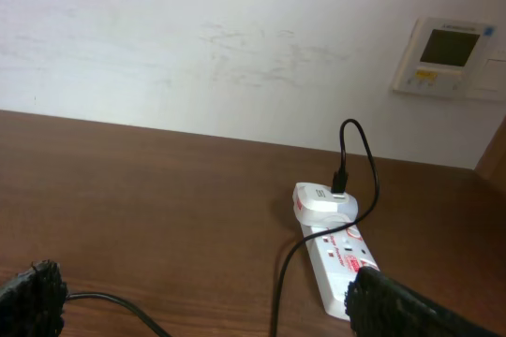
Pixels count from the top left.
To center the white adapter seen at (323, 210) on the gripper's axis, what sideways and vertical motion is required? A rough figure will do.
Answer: right: 13cm; down: 12cm
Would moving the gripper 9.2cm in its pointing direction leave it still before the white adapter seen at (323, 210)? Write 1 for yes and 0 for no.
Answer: 1
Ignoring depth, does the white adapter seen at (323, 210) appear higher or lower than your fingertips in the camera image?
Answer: higher
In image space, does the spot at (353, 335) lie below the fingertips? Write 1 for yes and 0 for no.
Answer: 1
